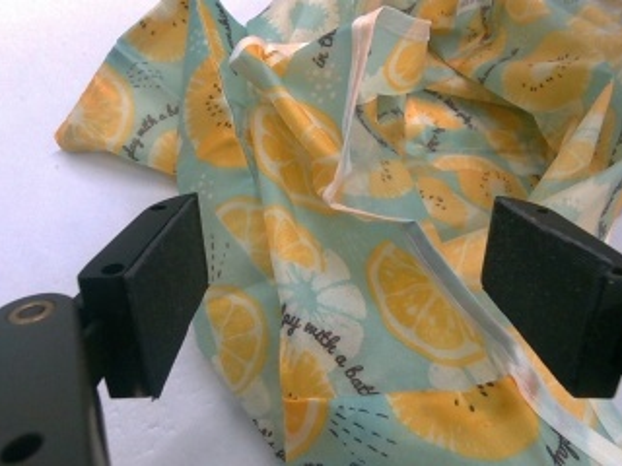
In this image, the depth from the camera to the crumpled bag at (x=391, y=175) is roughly 16.6 cm.
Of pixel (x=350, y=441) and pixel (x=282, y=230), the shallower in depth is pixel (x=350, y=441).
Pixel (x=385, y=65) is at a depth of 15.4 cm.
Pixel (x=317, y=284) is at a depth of 12.8 cm.
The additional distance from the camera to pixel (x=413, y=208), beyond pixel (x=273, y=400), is 3.0 cm.
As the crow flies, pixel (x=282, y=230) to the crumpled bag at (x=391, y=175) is 5.7 cm.
